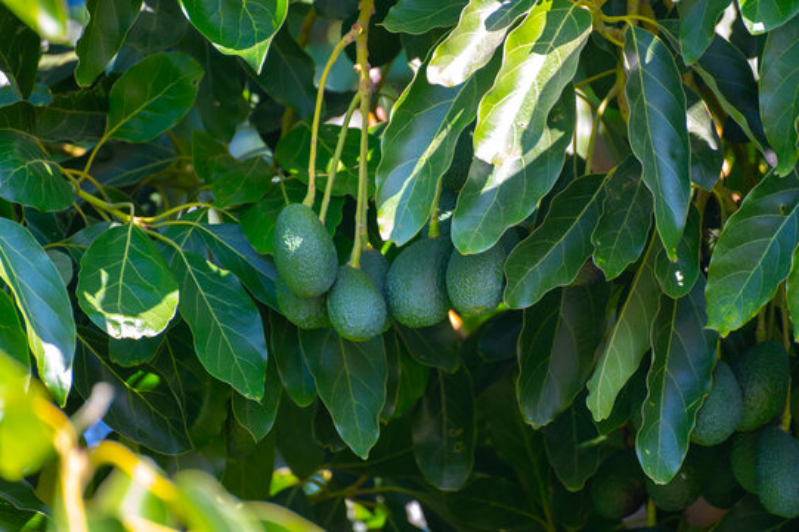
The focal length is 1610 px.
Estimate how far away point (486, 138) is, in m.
1.476
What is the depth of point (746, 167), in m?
2.004
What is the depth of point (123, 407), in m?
1.747
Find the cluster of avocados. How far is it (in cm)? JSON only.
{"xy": [375, 281], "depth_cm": 161.5}
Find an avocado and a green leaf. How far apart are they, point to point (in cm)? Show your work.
Avocado: pixel (304, 251), depth ≈ 153.5 cm
Green leaf: pixel (660, 130), depth ≈ 154.1 cm
Offset across the image ≈ 35.9 cm
Depth offset = 154.1 - 153.5 = 0.6 cm
Total distance = √(offset across the image² + depth offset²) = √(35.9² + 0.6²) = 35.9 cm
